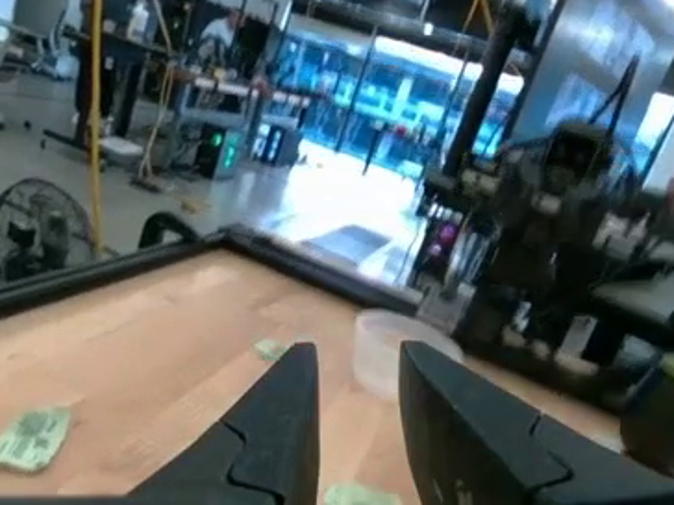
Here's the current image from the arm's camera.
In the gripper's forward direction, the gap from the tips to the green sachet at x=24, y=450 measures nineteen centimetres.
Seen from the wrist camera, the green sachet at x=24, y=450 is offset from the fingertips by seventeen centimetres left.
